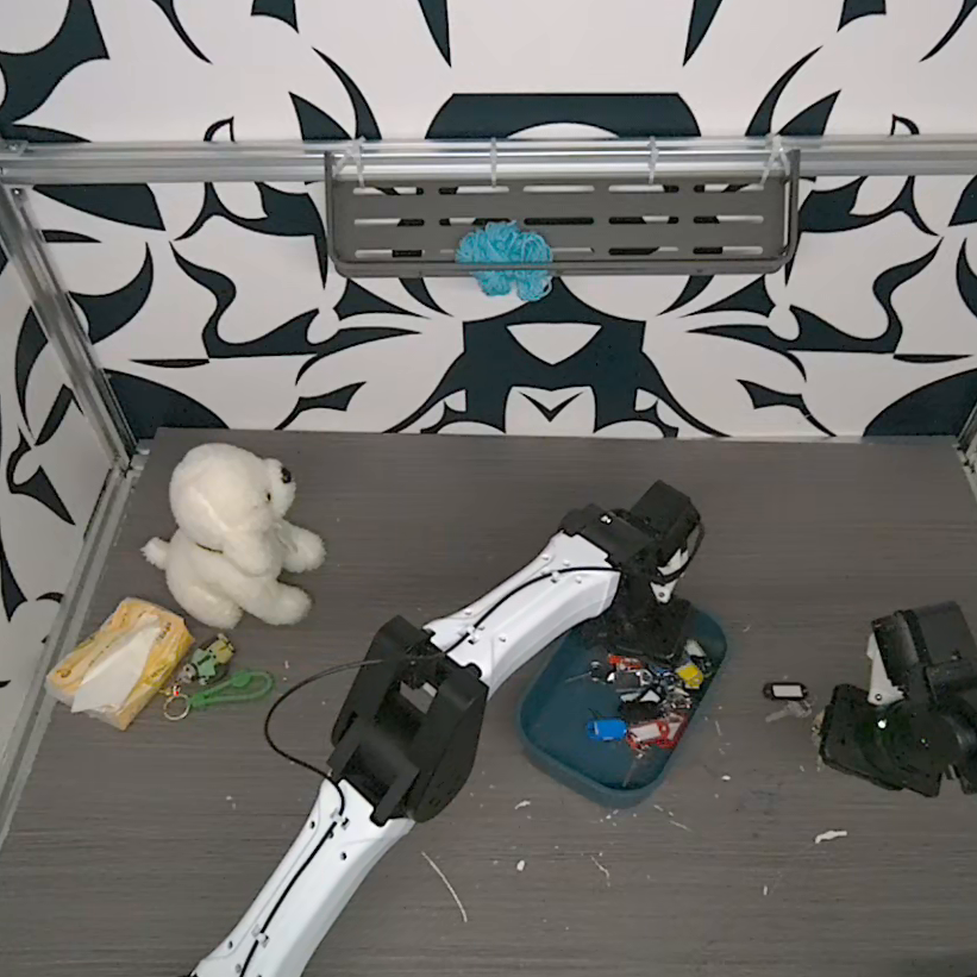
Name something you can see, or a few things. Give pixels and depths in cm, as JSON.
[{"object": "green tag key", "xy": [206, 678], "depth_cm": 98.4}, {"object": "black tag key", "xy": [794, 697], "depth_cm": 98.5}, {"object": "teal storage box", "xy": [556, 713], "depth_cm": 96.9}, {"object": "white teddy bear", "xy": [236, 551], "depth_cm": 92.3}, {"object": "yellow tissue pack", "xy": [130, 658], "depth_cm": 96.6}, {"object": "teal scrunchie", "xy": [505, 258], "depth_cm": 92.3}]
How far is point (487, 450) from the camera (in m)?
1.245
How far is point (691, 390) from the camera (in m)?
1.216
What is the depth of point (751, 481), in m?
1.230
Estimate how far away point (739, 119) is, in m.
0.941
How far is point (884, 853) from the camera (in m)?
0.882
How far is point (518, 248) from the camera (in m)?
0.923
